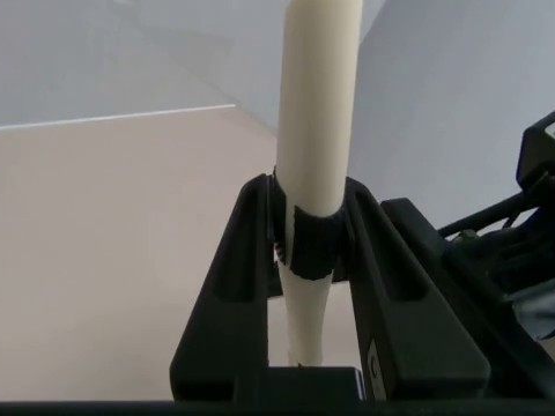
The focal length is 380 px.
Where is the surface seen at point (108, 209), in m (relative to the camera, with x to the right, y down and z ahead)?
(-0.209, 0.003, 0.465)

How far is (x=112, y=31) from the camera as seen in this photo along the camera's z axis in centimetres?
53.6

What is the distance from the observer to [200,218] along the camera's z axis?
1.747 ft

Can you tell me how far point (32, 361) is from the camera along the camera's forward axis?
1.007 ft

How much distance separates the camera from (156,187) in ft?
1.765

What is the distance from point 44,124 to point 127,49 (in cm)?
16.6

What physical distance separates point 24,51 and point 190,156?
0.852 feet

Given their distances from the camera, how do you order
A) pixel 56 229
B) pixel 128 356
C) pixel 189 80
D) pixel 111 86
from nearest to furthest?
pixel 128 356
pixel 56 229
pixel 111 86
pixel 189 80

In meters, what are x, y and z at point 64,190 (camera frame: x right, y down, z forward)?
(-0.257, -0.021, 0.454)

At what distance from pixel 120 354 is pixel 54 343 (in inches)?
2.19

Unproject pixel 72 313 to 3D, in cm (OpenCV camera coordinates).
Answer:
(-19.3, 10.0, 35.1)

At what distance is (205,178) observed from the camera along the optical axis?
61.2 centimetres

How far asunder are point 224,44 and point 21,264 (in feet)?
1.790

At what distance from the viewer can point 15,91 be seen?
48.0 cm

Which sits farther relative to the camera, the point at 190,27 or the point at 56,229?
the point at 190,27

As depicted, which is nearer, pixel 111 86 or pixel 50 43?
pixel 50 43

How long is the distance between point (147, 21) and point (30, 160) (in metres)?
0.269

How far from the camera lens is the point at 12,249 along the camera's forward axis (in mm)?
368

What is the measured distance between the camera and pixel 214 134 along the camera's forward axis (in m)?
0.732

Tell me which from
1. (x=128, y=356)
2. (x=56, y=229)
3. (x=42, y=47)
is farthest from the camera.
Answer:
(x=42, y=47)

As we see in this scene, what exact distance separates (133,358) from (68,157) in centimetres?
29.5

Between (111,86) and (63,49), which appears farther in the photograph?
(111,86)

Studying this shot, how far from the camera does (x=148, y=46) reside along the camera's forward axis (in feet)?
1.979
